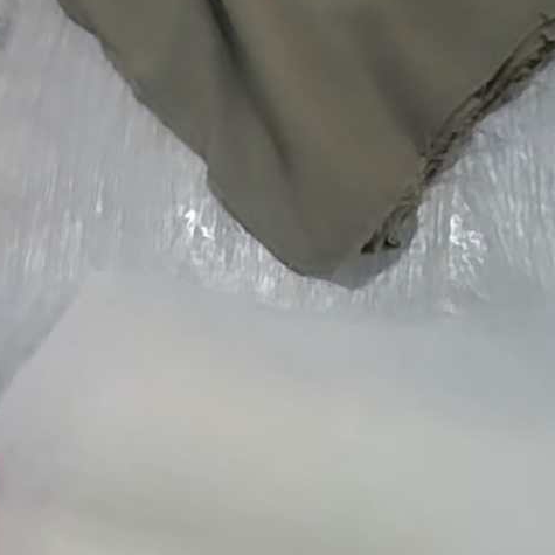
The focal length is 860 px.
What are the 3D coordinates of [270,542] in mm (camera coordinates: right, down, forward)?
(-6, 192, 641)

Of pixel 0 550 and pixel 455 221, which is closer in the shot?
pixel 0 550

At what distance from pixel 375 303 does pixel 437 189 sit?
117 mm

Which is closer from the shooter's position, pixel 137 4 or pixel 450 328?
pixel 450 328

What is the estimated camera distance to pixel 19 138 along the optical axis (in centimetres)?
77.0

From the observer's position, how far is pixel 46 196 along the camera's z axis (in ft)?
2.46

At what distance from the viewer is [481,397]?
0.69 metres

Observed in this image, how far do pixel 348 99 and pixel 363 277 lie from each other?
15.1 centimetres

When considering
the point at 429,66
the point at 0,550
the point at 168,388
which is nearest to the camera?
the point at 0,550

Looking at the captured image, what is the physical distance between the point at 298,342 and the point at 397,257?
113mm

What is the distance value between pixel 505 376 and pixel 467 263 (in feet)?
0.32

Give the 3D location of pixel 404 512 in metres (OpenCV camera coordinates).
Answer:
(0.092, 0.171, 0.650)

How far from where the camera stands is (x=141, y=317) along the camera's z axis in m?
0.70

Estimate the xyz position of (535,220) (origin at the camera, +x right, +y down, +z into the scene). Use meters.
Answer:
(0.220, -0.051, 0.751)

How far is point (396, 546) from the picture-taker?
25.18 inches

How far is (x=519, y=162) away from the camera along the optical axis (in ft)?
2.52

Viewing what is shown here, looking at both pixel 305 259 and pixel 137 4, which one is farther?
pixel 137 4

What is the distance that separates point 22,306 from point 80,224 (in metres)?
0.09

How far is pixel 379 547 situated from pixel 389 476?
5.3 centimetres

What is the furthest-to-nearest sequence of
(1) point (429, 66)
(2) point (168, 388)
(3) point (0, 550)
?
1. (1) point (429, 66)
2. (2) point (168, 388)
3. (3) point (0, 550)

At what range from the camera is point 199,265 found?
0.73 metres

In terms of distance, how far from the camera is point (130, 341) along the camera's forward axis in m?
0.68

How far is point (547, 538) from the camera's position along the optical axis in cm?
63.8
